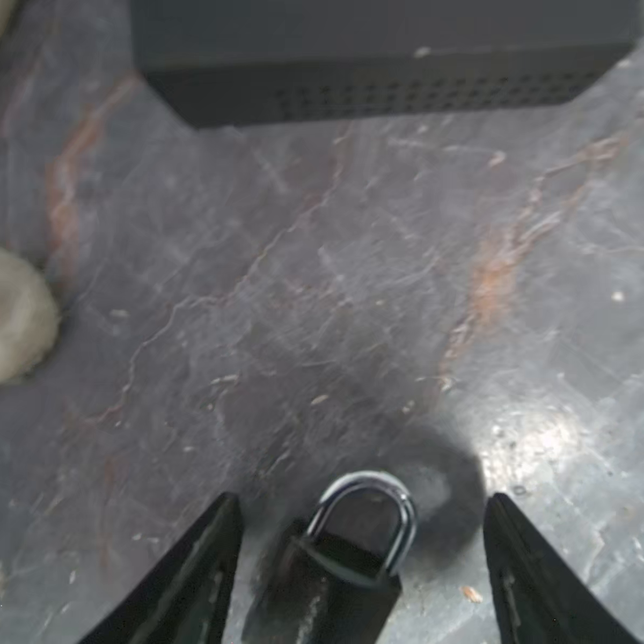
**Question:** What's the horizontal direction, as seen in this image, that the black box at pixel (241,61) should be moved to line up with the gripper?
**Answer:** right

**Question:** Should the gripper move down or up in the image to line up with the black box at pixel (241,61)?
**Answer:** up

**Question:** In the displayed image, does the black padlock lie down or up relative to the black box at pixel (241,61)?
**Answer:** down

